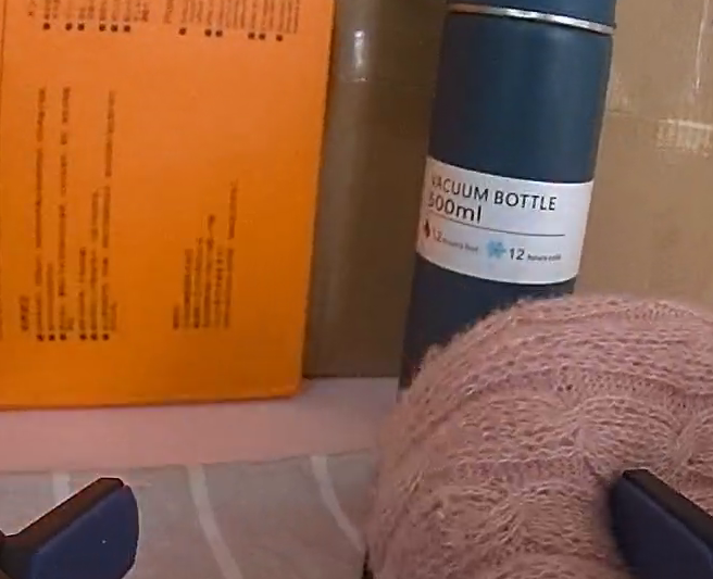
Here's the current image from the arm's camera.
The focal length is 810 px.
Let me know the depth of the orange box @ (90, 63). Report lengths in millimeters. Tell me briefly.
Roughly 285mm from the viewpoint.

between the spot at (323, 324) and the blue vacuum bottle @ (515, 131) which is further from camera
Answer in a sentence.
My answer is the spot at (323, 324).

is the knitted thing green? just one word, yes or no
no

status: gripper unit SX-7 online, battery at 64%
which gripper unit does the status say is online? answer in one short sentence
the gripper unit online is SX-7.

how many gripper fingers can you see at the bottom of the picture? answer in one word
two

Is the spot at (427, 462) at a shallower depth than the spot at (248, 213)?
Yes

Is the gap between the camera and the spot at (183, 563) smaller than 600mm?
Yes

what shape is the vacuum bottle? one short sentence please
it's a tall cylinder.

